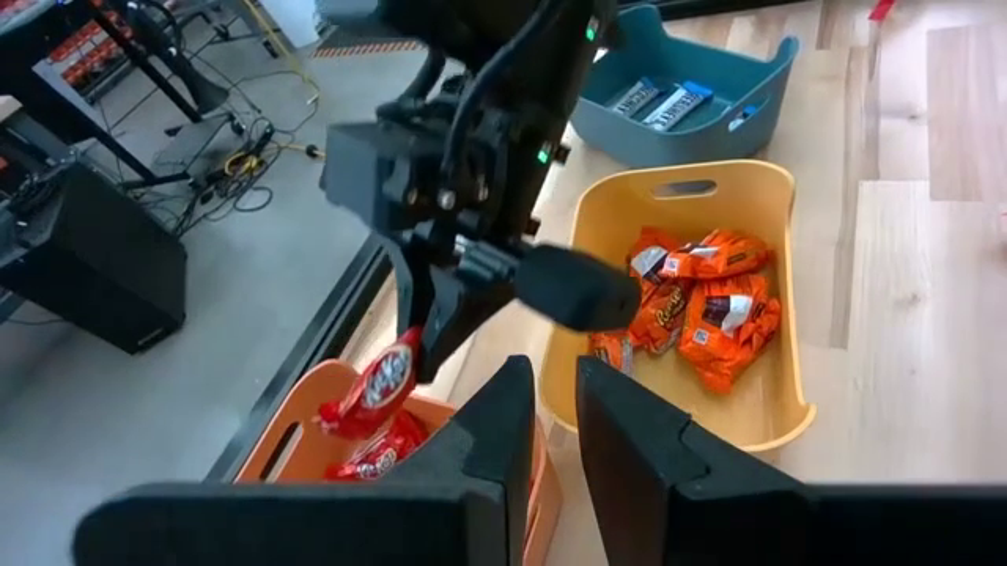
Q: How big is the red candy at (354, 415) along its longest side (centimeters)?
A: 5.6 centimeters
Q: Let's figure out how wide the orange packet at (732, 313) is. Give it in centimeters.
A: 5.3 centimeters
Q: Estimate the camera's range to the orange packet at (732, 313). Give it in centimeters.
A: 32.1 centimeters
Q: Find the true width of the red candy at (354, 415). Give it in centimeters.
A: 2.6 centimeters
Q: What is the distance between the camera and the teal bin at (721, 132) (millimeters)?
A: 393 millimeters
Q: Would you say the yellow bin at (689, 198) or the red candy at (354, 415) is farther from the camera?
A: the yellow bin
